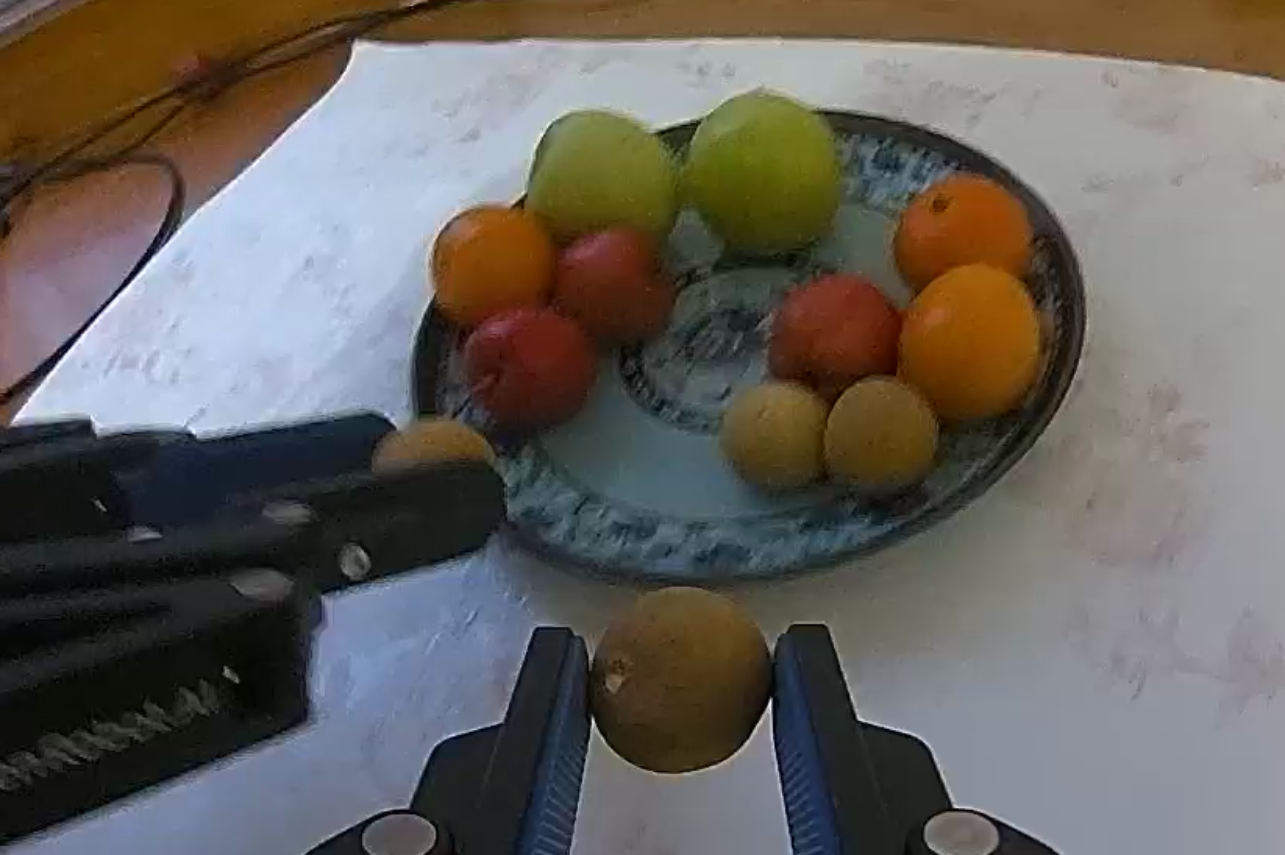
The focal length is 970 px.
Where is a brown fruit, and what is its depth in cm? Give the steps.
Location: (679, 681)
Opposite edges: (680, 588), (680, 773)
Apparent size = 773 - 588 = 185 px
Real size: about 2.4 cm
Distance = focal length * real size / apparent size = 970 * 2.4 / 185 = 12.6 cm
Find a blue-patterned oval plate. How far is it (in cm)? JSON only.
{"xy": [626, 490], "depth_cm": 22.8}
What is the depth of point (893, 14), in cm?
39.3
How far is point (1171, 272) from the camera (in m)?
0.246
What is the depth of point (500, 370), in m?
0.230
